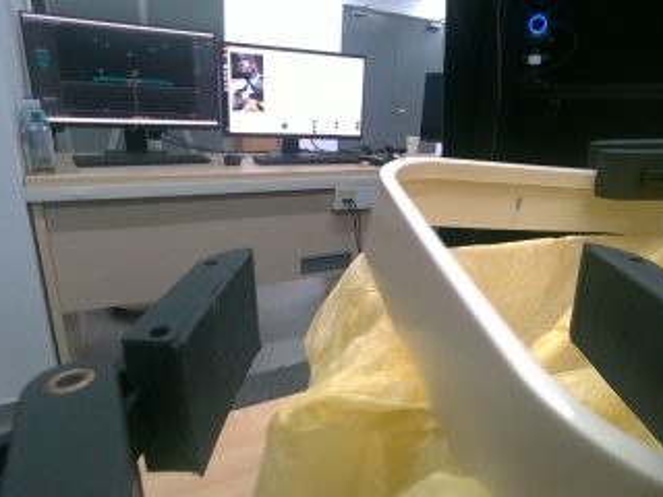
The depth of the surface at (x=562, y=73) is 136.4 cm.
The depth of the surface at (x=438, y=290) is 10.3 cm.
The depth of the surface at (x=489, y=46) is 138.1 cm.
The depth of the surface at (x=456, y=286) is 9.3 cm.
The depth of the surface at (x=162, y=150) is 186.9 cm.
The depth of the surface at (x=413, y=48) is 504.2 cm.
